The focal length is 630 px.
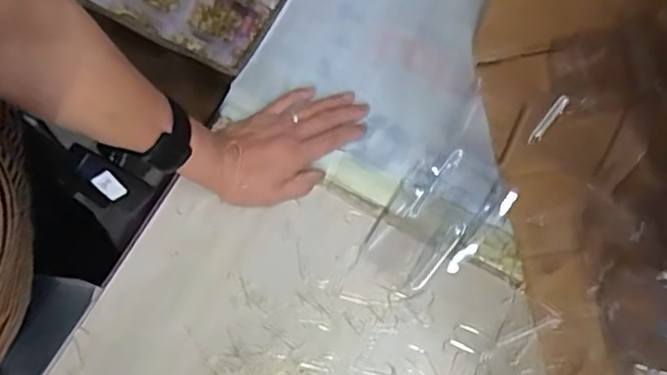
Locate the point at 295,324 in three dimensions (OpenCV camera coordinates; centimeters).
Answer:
(-3.4, 12.3, 56.8)

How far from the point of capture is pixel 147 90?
1.587 ft

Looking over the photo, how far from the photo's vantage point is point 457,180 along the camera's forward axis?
1.998ft

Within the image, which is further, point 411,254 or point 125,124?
point 411,254

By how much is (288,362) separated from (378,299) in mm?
97

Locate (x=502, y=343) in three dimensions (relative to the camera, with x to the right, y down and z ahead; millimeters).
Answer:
(151, 140, 565)

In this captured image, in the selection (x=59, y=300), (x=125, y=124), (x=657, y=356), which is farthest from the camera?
(x=59, y=300)

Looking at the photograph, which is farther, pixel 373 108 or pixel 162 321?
pixel 373 108

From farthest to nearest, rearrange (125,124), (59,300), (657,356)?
(59,300) → (657,356) → (125,124)

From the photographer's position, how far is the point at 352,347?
0.562 metres

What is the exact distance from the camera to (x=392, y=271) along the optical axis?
58.0cm

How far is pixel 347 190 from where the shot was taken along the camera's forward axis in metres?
0.603

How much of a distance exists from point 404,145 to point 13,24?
0.354m

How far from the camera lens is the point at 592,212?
565mm

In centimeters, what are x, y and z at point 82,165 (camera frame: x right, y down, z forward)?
(-19.9, -1.7, 50.2)

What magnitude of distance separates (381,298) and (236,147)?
0.189m

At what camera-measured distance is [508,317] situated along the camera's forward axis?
22.57 inches

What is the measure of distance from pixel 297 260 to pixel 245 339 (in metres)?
0.084

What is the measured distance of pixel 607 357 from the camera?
0.549m

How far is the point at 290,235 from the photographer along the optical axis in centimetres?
58.7

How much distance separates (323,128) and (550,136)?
0.715 ft

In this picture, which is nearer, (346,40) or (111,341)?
(111,341)

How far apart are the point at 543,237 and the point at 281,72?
298mm
